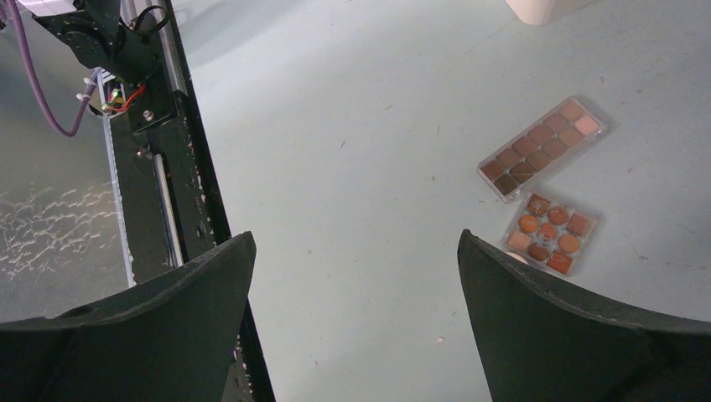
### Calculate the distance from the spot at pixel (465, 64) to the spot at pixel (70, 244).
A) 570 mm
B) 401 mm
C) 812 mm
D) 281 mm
A

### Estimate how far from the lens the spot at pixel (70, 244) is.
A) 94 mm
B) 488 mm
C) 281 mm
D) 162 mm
B

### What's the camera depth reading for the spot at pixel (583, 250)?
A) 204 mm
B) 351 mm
B

